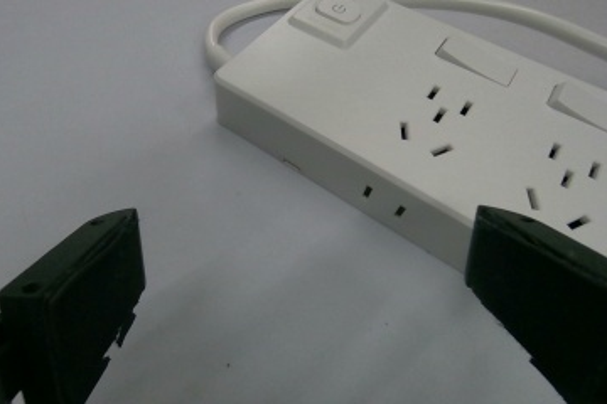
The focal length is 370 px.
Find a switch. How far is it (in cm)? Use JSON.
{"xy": [459, 51], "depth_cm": 14.3}
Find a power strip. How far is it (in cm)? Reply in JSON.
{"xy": [434, 127], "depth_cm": 12.6}
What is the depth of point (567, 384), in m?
0.07
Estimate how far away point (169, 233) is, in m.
0.13
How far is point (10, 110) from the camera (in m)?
0.16
